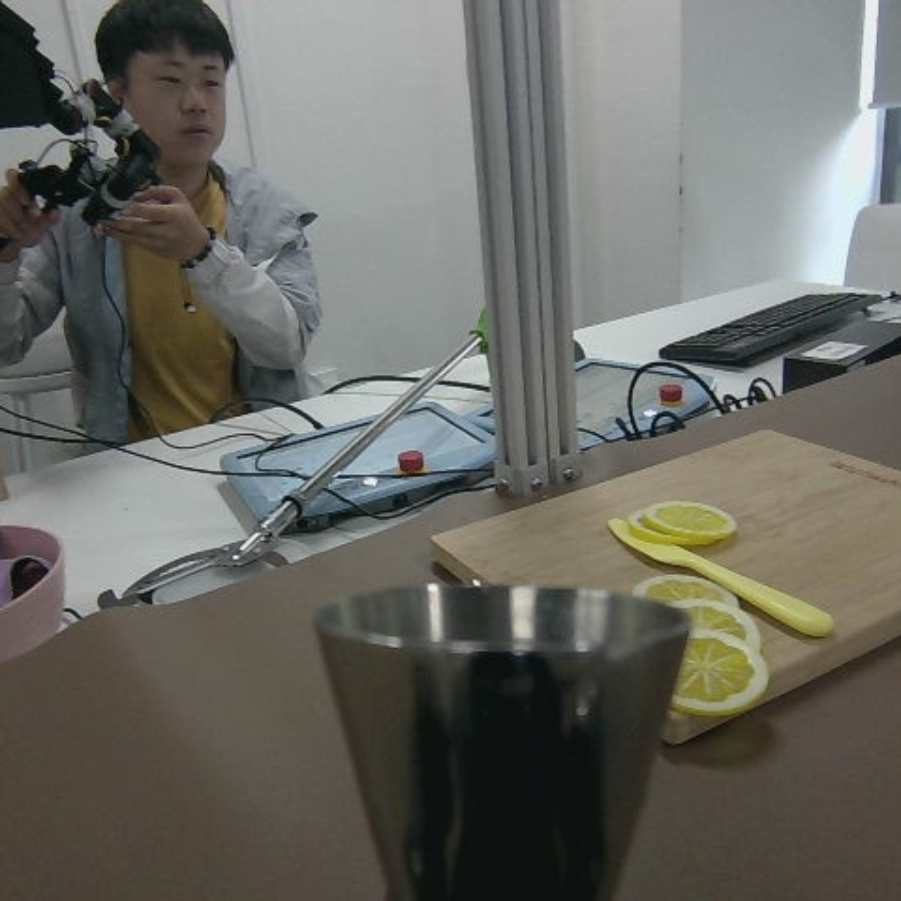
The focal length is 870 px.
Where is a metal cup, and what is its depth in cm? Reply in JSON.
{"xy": [502, 712], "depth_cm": 12.7}
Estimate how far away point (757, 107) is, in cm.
244.9
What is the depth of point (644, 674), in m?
0.134
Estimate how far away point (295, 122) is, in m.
2.479
